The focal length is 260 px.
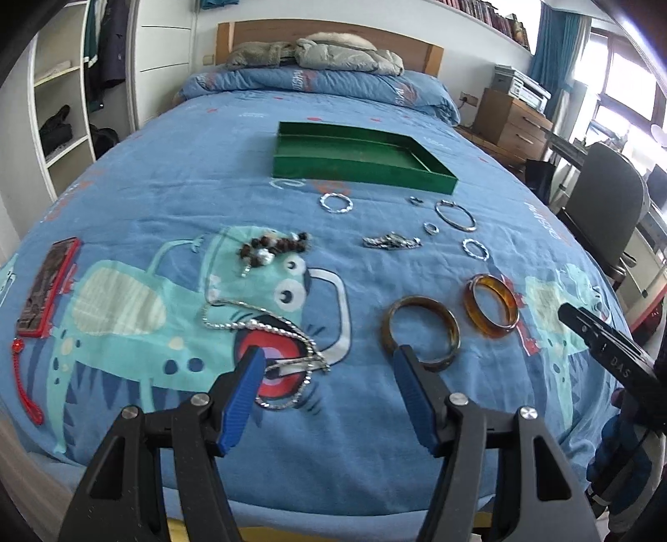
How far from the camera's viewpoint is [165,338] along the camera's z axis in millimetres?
178

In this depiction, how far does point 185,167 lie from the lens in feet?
1.16

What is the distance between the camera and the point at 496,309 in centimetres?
23.6

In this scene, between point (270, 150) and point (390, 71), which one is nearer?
point (270, 150)

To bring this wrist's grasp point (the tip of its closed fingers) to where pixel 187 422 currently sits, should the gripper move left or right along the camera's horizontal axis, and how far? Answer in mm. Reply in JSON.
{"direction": "left", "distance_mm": 43}

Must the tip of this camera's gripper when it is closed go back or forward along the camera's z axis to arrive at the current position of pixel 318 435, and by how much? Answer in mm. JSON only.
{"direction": "forward", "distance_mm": 21}

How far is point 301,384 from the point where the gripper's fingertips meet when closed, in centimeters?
6.4

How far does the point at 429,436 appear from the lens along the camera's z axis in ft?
0.21

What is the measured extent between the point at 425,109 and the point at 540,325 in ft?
4.56

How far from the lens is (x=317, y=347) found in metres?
0.20

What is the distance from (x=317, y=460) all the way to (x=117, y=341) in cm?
19.2

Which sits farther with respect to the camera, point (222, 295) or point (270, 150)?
point (270, 150)

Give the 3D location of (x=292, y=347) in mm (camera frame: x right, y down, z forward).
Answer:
(-29, 52, 195)

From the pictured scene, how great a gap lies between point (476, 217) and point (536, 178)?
5.462 ft

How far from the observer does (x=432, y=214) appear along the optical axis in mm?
329

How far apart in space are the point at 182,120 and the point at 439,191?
2.522 feet

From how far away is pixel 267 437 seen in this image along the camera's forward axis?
0.15m

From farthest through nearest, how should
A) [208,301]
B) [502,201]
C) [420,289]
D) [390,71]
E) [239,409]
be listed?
1. [390,71]
2. [502,201]
3. [420,289]
4. [208,301]
5. [239,409]

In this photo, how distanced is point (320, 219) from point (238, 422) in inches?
9.72

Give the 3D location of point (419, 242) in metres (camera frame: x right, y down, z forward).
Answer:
(0.105, -0.045, 0.286)

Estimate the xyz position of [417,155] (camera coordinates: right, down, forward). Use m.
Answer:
(0.188, -0.271, 0.485)

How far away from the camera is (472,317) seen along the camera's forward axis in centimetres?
22.5

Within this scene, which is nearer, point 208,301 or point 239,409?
point 239,409

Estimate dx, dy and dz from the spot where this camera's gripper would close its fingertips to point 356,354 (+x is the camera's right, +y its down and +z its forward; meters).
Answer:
(0.021, 0.023, 0.066)

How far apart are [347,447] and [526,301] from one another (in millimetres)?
273

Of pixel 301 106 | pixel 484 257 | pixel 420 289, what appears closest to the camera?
pixel 420 289

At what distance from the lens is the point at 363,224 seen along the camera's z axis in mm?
293
